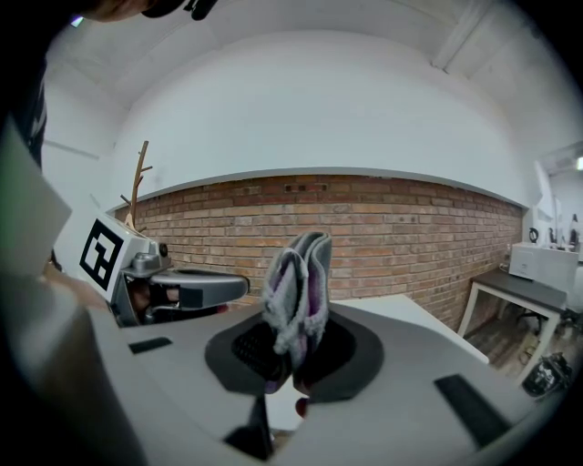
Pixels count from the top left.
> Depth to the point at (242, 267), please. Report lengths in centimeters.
76.1
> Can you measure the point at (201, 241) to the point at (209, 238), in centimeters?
7.4
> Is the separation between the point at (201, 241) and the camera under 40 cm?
nope
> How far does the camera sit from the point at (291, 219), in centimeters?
72.6
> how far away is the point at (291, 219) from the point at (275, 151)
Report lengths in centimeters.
34.8
